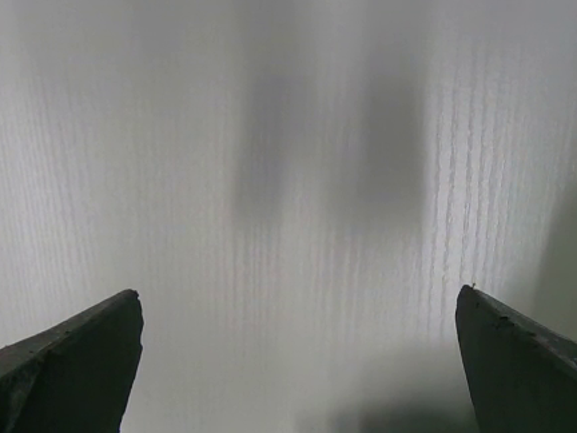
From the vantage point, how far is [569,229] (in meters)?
0.206

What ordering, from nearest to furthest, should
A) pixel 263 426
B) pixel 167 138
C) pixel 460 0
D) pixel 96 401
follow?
pixel 96 401 < pixel 460 0 < pixel 167 138 < pixel 263 426

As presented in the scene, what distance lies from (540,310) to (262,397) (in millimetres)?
130

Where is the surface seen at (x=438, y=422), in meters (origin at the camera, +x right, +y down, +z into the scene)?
(0.070, 0.096, 0.237)

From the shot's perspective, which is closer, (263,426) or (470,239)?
(470,239)

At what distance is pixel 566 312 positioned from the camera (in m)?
0.216

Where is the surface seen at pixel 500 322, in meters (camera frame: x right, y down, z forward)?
(0.047, 0.024, 0.114)

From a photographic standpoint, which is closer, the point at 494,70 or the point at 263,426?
the point at 494,70

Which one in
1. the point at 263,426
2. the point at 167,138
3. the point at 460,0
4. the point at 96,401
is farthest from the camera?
the point at 263,426

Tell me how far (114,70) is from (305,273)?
11.2 cm

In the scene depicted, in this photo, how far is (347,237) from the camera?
0.217 meters

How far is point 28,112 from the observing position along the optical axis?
21.7cm

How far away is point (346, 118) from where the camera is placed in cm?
20.4

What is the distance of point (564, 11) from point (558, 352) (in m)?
0.144

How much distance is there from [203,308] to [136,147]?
0.075 meters

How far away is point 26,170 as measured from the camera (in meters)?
0.224

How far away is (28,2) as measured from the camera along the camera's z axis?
0.205 metres

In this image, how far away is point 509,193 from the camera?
20.5cm

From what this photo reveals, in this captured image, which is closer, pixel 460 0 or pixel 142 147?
pixel 460 0

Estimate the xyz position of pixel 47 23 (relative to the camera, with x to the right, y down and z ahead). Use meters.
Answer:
(-0.093, -0.074, 0.206)

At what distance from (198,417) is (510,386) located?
7.06 inches

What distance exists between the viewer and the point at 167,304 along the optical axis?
0.234 meters
